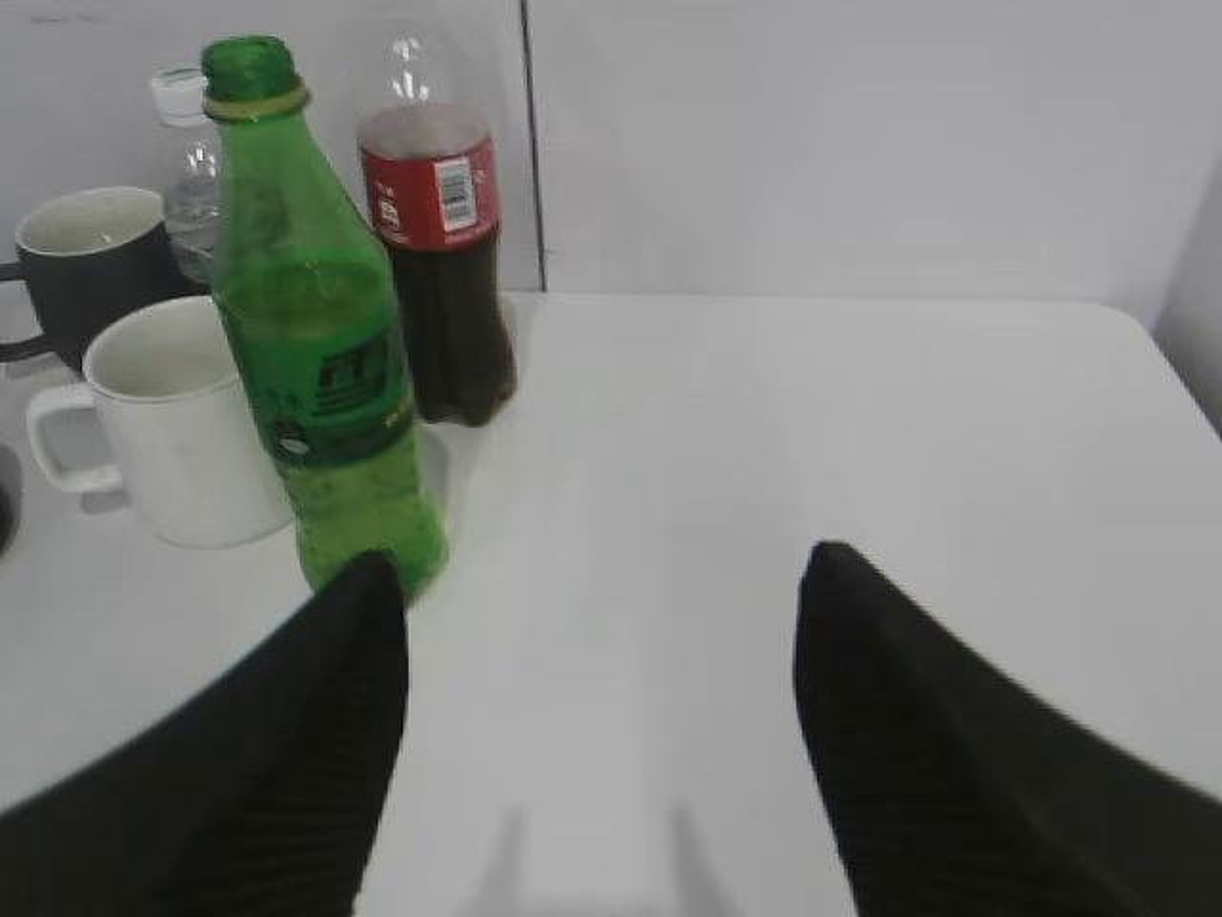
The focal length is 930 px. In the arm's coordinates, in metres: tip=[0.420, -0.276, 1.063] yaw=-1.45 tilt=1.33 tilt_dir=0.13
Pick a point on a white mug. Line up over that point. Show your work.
White mug: pixel (184, 486)
Going straight down, the gripper lands: below the picture
Error right in the picture ≈ -0.187 m
Error up in the picture ≈ 0.231 m
Picture right, in the arm's axes = (cos(yaw), sin(yaw)) = (cos(-1.45), sin(-1.45)) = (0.121, -0.993)
Picture up, in the arm's axes = (-sin(yaw), cos(yaw)) = (0.993, 0.121)
Move = error right × picture right + error up × picture up = -0.187 × (0.121, -0.993) + 0.231 × (0.993, 0.121) = (0.207, 0.214) m
Goal = tip + move = (0.420, -0.276) + (0.207, 0.214) = (0.627, -0.062) m
Distance to move = √(0.207² + 0.214²) = 0.298 m
Lined up before the move (within 0.02 m)? 0.298 ≥ 0.02, so no
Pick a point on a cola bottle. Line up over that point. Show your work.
Cola bottle: pixel (426, 142)
Going straight down, the gripper lands: below the picture
Error right in the picture ≈ -0.075 m
Error up in the picture ≈ 0.320 m
Picture right, in the arm's axes = (cos(yaw), sin(yaw)) = (cos(-1.45), sin(-1.45)) = (0.121, -0.993)
Picture up, in the arm's axes = (-sin(yaw), cos(yaw)) = (0.993, 0.121)
Move = error right × picture right + error up × picture up = -0.075 × (0.121, -0.993) + 0.320 × (0.993, 0.121) = (0.309, 0.113) m
Goal = tip + move = (0.420, -0.276) + (0.309, 0.113) = (0.729, -0.163) m
Distance to move = √(0.309² + 0.113²) = 0.329 m
Lined up before the move (within 0.02 m)? 0.329 ≥ 0.02, so no
